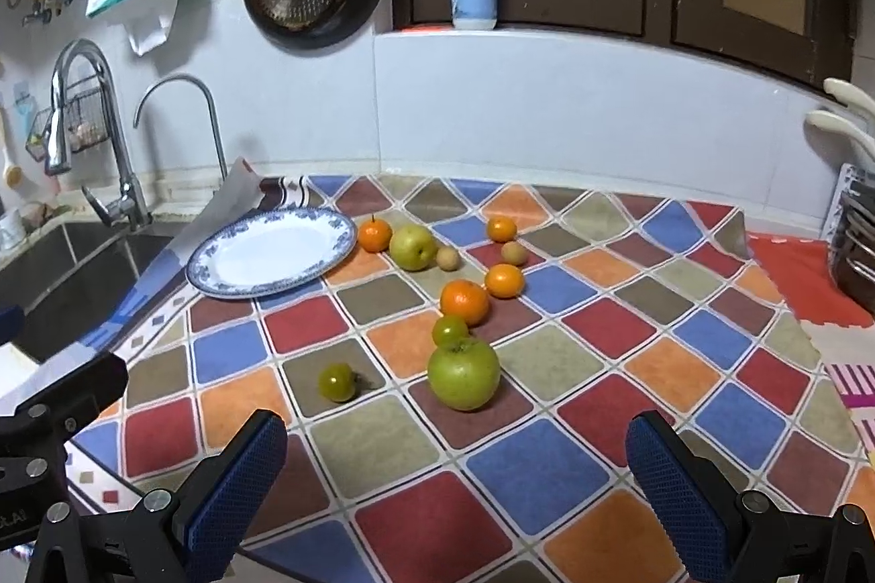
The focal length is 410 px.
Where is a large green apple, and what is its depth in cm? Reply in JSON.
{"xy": [463, 367], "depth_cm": 26.6}
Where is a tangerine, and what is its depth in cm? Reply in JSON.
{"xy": [463, 298], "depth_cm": 35.0}
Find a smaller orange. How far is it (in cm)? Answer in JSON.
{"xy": [504, 280], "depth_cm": 38.6}
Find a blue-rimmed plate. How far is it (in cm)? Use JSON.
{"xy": [269, 253], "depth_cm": 47.3}
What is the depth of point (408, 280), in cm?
42.5
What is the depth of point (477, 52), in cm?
47.6
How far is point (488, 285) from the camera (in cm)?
39.2
